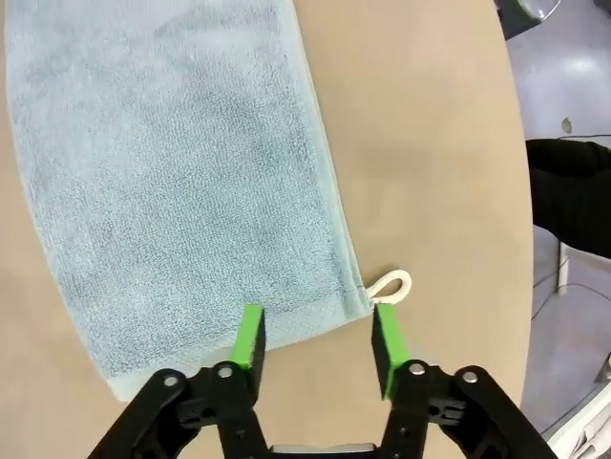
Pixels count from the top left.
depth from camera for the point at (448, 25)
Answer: 17.8cm.
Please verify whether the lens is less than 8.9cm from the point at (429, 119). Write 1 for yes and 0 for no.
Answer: 0
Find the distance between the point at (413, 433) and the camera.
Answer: 7.3cm.
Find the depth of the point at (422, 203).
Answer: 20.1cm.
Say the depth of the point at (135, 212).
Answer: 16.7cm.
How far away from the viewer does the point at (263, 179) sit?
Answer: 17.8cm.
